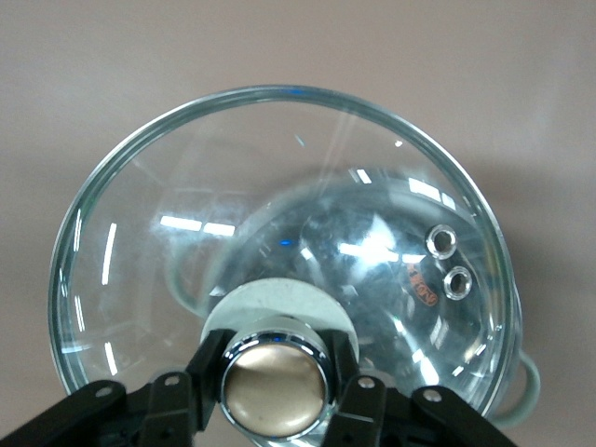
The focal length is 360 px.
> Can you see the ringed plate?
No
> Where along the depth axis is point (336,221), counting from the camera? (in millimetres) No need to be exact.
I'd estimate 206mm.
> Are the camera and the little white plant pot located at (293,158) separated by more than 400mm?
I don't see a little white plant pot.
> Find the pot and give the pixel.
(372,247)
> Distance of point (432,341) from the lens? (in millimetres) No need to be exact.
Approximately 205mm.
